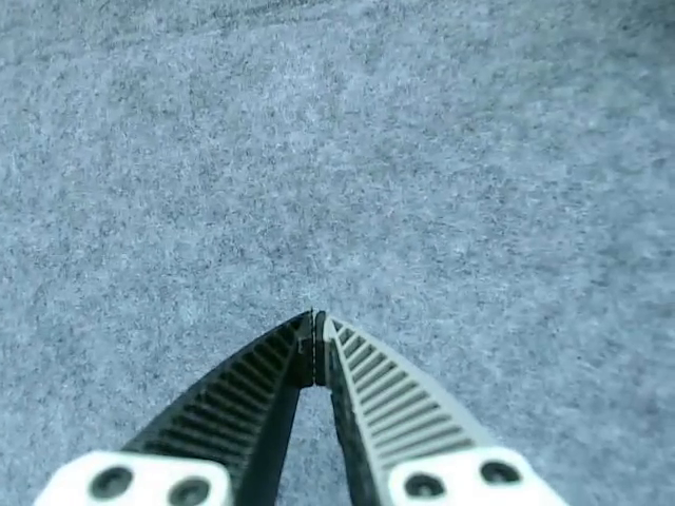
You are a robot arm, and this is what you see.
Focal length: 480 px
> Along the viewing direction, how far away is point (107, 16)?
Its depth is about 0.205 m.
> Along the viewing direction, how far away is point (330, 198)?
Its depth is about 0.161 m.
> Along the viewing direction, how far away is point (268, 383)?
Its depth is about 0.102 m.
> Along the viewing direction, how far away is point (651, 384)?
Its depth is about 0.126 m.
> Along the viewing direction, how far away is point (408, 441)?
Its depth is about 0.084 m.
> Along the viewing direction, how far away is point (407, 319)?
Its depth is about 0.148 m.
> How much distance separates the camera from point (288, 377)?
I'd estimate 0.109 m.
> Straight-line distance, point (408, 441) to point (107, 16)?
0.213 m
